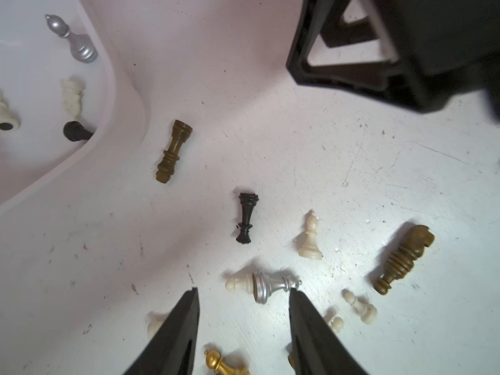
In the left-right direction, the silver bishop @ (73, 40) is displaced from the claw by 158 mm to the left.
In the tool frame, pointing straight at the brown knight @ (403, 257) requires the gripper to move down.
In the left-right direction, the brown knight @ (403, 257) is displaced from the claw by 130 mm to the right.
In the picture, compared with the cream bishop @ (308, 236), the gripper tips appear lower.
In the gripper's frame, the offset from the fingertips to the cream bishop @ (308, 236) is 60 mm to the right, 37 mm down and 86 mm forward.
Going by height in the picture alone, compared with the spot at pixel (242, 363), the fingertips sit higher.
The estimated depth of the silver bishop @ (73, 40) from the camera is 197 mm.
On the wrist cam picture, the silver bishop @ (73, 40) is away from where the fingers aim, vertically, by 112 mm up.
